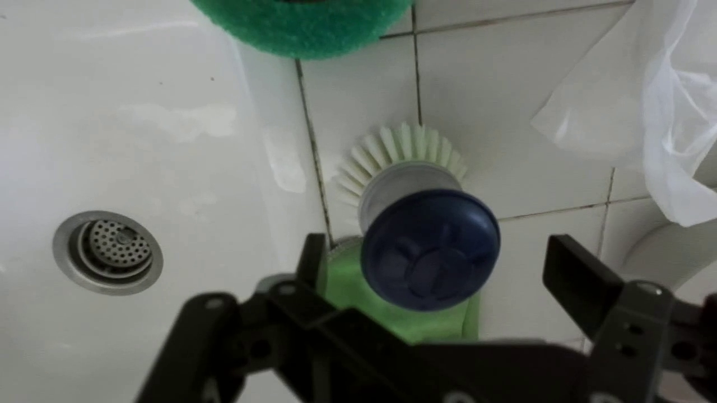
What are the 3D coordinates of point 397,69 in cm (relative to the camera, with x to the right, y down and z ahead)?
(1.8, -6.5, 20.1)

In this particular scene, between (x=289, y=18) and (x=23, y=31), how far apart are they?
335 millimetres

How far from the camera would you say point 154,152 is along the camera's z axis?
16.11 inches

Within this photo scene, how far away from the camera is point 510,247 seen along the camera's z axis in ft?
0.837

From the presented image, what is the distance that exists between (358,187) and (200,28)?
243 millimetres

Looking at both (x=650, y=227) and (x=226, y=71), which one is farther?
(x=226, y=71)

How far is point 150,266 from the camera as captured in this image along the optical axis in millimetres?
473

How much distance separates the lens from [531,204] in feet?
0.794

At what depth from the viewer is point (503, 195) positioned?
23.8cm

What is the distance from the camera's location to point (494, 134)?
22.0cm

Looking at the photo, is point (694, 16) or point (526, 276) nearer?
point (694, 16)

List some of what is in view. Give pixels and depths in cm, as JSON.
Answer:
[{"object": "dark blue round knob", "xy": [430, 249], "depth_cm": 15.3}, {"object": "sink", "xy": [168, 111], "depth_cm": 39.1}, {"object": "green scrubber", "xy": [313, 28], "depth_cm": 15.3}]

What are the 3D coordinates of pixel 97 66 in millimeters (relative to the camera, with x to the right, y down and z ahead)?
(-234, -122, 367)

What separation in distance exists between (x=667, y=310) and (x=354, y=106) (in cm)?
15.0

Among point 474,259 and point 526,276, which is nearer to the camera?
point 474,259

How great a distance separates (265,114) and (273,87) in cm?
1.4

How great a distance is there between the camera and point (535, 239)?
254mm

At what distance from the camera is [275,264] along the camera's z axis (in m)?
0.473
